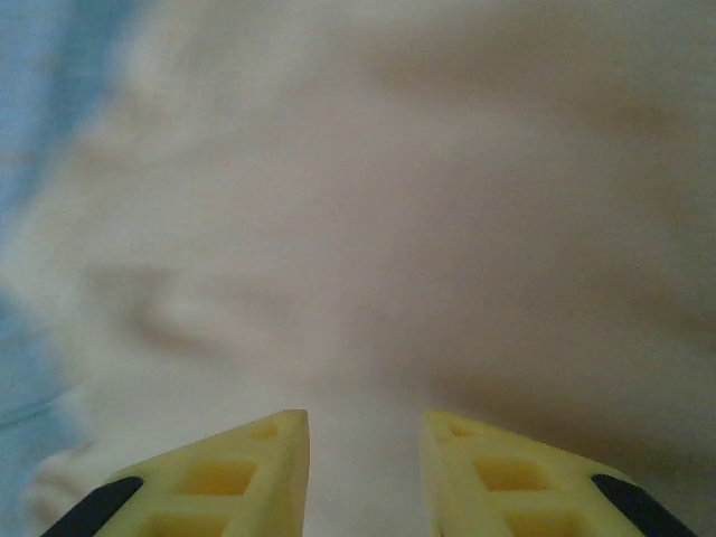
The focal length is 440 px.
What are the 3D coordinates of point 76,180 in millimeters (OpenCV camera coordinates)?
(-140, -41, 212)

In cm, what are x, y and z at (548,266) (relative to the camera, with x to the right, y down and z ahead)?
(3.6, 0.0, 8.5)

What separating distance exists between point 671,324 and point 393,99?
71mm

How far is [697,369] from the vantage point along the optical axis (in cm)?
7.3

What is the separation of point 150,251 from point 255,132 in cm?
8.2

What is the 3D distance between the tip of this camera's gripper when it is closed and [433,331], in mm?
27

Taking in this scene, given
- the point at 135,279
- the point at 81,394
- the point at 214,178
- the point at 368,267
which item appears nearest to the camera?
the point at 368,267

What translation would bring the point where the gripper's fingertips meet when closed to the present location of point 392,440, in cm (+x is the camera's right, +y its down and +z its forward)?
(0.8, 1.2, 2.4)

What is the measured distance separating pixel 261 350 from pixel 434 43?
10.5cm

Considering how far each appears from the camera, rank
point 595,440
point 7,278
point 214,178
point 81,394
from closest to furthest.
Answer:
point 595,440, point 214,178, point 81,394, point 7,278

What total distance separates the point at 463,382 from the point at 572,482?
40mm

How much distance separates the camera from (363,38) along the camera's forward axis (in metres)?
0.10

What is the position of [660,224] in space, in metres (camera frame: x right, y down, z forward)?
(0.050, -0.007, 0.073)

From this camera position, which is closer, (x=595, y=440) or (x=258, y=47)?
(x=595, y=440)

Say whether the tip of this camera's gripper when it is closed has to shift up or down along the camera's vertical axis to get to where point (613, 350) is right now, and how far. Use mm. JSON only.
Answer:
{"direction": "up", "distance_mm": 19}

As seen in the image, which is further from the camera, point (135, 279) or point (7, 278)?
point (7, 278)

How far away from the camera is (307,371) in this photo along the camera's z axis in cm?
13.3

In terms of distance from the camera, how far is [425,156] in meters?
0.10

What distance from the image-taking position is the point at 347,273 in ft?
0.38

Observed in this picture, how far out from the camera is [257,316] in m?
0.14

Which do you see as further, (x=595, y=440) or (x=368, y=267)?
(x=368, y=267)

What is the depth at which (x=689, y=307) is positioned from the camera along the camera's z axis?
2.85 inches

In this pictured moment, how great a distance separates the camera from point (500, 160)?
0.09 m

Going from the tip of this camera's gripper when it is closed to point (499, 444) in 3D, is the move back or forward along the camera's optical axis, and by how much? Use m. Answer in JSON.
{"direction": "back", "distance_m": 0.020}

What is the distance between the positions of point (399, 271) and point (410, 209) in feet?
0.05

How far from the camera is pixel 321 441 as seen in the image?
0.443 ft

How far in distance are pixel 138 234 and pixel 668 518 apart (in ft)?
0.62
